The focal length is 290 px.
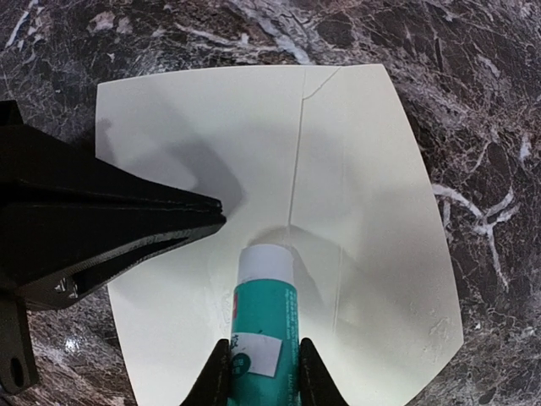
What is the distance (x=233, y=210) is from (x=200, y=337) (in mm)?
63

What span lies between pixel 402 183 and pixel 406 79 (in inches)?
1.78

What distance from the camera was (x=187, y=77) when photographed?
0.111 meters

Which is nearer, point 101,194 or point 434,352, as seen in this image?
point 101,194

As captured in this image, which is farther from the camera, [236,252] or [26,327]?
[236,252]

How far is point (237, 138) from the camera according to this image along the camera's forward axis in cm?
11.4

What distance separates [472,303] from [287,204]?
115 millimetres

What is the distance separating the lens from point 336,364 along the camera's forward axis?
0.125 m

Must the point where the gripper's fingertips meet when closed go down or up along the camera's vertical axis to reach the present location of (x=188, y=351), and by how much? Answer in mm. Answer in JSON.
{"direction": "down", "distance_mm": 20}

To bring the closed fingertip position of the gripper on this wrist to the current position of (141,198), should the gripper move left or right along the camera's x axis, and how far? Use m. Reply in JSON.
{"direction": "left", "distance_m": 0.037}

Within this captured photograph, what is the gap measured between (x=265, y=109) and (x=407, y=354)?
139mm

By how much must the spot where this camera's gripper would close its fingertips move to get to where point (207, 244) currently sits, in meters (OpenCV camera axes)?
(-0.024, -0.035, 0.027)

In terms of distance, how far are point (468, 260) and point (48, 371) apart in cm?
27.3

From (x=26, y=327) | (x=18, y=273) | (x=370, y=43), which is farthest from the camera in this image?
(x=370, y=43)

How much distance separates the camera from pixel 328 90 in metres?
0.109

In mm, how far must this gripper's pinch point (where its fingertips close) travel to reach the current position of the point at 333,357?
51

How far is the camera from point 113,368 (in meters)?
0.137

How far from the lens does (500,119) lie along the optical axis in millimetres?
105

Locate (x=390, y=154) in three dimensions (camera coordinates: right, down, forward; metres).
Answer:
(0.053, -0.020, 0.111)

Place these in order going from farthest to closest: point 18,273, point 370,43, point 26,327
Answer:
point 370,43 > point 26,327 > point 18,273

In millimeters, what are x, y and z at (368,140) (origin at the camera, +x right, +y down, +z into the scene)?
(43, -26, 111)

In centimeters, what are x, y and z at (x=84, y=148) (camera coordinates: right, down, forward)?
(-8.4, -2.6, 11.8)

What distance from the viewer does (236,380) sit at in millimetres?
73

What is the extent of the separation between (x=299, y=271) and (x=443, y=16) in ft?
0.453

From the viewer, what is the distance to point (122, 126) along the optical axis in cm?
11.5

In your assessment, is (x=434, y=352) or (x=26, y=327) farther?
(x=434, y=352)

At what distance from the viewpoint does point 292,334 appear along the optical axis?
0.279 ft
